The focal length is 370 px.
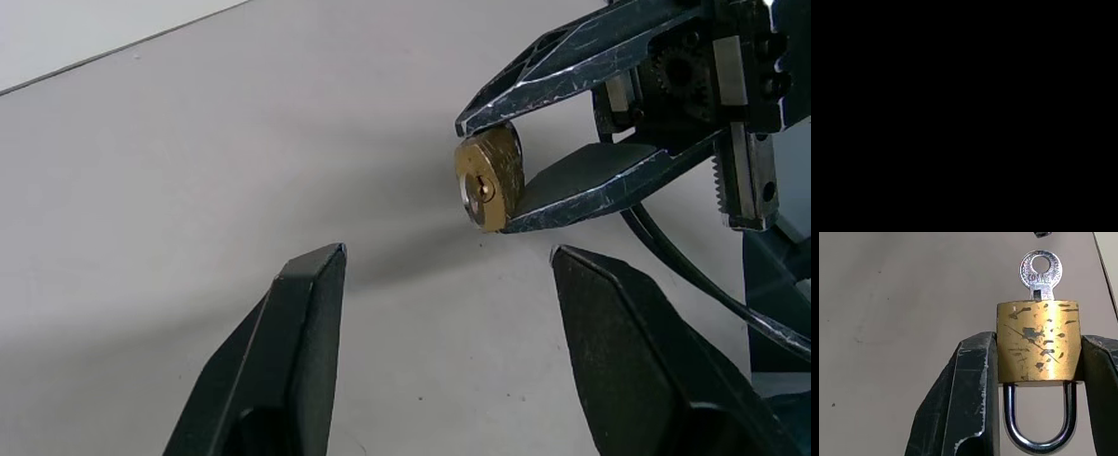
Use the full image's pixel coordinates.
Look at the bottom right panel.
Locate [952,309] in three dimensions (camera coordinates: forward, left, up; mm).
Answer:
(208, 8, 20)

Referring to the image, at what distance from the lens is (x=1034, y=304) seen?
98mm

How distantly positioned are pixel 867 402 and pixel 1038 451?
93 millimetres

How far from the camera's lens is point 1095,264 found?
0.917ft

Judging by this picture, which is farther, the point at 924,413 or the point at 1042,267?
the point at 1042,267

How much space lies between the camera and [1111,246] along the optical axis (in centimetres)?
29.7

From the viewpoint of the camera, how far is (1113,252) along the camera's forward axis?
29.5cm

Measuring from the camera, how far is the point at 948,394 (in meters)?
0.075

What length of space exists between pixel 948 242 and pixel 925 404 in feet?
0.552

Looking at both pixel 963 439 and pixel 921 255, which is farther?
pixel 921 255

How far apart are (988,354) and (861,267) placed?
131 millimetres

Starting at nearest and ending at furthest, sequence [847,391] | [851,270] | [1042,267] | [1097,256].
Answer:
[1042,267] < [847,391] < [851,270] < [1097,256]

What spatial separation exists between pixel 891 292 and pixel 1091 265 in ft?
0.527

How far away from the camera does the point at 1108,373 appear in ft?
0.258

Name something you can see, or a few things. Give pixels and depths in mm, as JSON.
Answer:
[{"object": "padlock", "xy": [1038, 341], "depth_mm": 94}]

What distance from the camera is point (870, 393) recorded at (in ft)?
0.570

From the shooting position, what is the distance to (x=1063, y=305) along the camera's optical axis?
0.098 m

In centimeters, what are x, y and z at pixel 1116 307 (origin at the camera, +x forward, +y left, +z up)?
(26.9, -11.3, 2.8)
